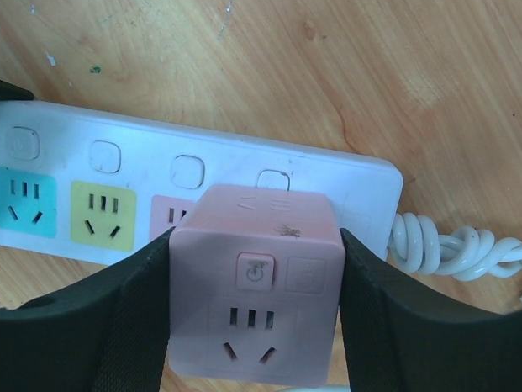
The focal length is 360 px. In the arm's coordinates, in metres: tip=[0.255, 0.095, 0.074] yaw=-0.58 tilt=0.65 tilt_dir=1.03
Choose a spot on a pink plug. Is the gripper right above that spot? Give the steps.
Pink plug: pixel (257, 253)
Spot straight below the gripper: (258, 235)
Error right in the image ~ 0.002 m
Error up in the image ~ 0.005 m (as if seen from straight overhead; perspective puts the point's pixel below the landing spot)
Image right, in the arm's axes = (cos(yaw), sin(yaw)) = (cos(-0.58), sin(-0.58)) = (0.836, -0.548)
Image up, in the arm's axes = (-sin(yaw), cos(yaw)) = (0.548, 0.836)
Move = error right * image right + error up * image up = 0.002 * (0.836, -0.548) + 0.005 * (0.548, 0.836) = (0.004, 0.003) m
Goal = tip + move = (0.255, 0.095) + (0.004, 0.003) = (0.259, 0.098) m
Length of the move = sqrt(0.004**2 + 0.003**2) = 0.005 m
Lined up (within 0.02 m)? 0.005 < 0.02, so yes
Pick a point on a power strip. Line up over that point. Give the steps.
Power strip: pixel (55, 179)
Spot straight below the gripper: (258, 235)
Error right in the image ~ -0.105 m
Error up in the image ~ 0.016 m
Image right, in the arm's axes = (cos(yaw), sin(yaw)) = (cos(-0.58), sin(-0.58)) = (0.836, -0.548)
Image up, in the arm's axes = (-sin(yaw), cos(yaw)) = (0.548, 0.836)
Move = error right * image right + error up * image up = -0.105 * (0.836, -0.548) + 0.016 * (0.548, 0.836) = (-0.079, 0.071) m
Goal = tip + move = (0.255, 0.095) + (-0.079, 0.071) = (0.176, 0.166) m
Length of the move = sqrt((-0.079)**2 + 0.071**2) = 0.106 m
Lined up to begin with (within 0.02 m)? 0.106 >= 0.02, so no
